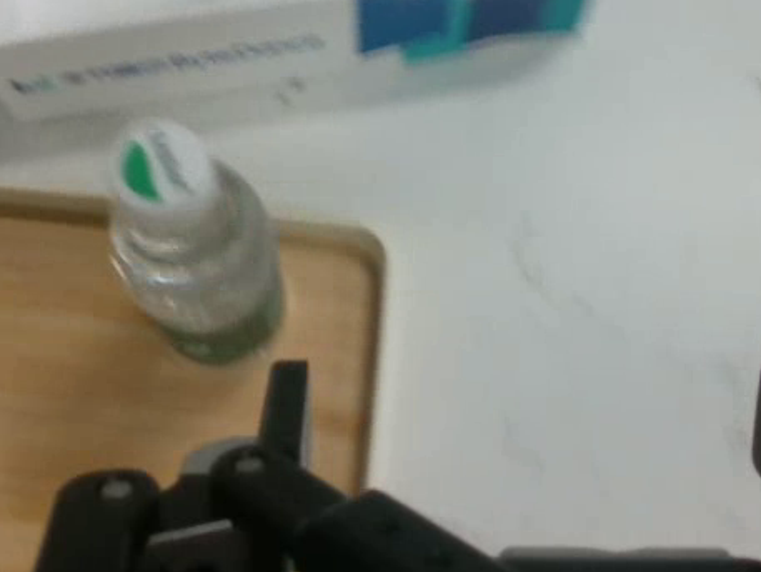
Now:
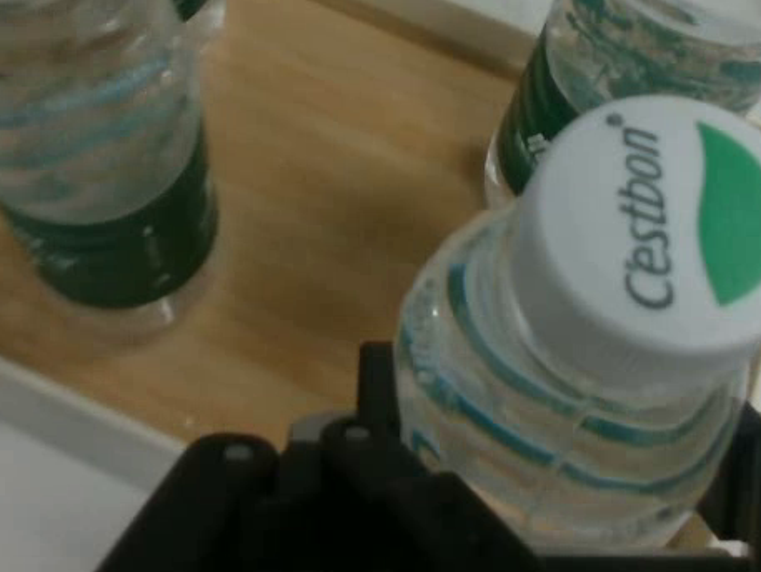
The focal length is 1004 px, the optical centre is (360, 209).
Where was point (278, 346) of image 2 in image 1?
[46, 501]
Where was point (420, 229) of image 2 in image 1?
[130, 375]
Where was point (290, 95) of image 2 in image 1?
[6, 302]
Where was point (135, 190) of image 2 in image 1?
out of view
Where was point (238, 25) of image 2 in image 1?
out of view
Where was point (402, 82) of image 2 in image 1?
[89, 262]
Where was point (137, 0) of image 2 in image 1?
out of view
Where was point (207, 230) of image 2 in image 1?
out of view
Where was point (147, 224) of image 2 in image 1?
out of view
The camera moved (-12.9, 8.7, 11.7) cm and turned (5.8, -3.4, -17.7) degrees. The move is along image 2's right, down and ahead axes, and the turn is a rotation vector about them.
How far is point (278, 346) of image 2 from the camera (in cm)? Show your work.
Match in image 1: (46, 501)
Lens distortion: small
Without the rotation = (46, 501) rotated by (-5.8, 3.4, 17.7) degrees = (11, 503)
Disparity in x = 11 − 278 = -267 px
Pixels from centre = 11 − 360 = -349 px
Depth = (focal length × move right − pixels from centre × move ahead) / disparity = (1004 × (-12.9) − (-349) × 11.7) / (-267) = (-12951.6 − (-4083.3)) / (-267) = -8868.3 / (-267) = 33.2 cm
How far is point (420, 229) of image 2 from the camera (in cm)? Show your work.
Match in image 1: (130, 375)
Lens distortion: small
Without the rotation = (130, 375) rotated by (-5.8, 3.4, 17.7) degrees = (132, 407)
Disparity in x = 132 − 420 = -288 px
Pixels from centre = 132 − 360 = -228 px
Depth = (focal length × move right − pixels from centre × move ahead) / disparity = (1004 × (-12.9) − (-228) × 11.7) / (-288) = (-12951.6 − (-2667.6)) / (-288) = -10284 / (-288) = 35.7 cm
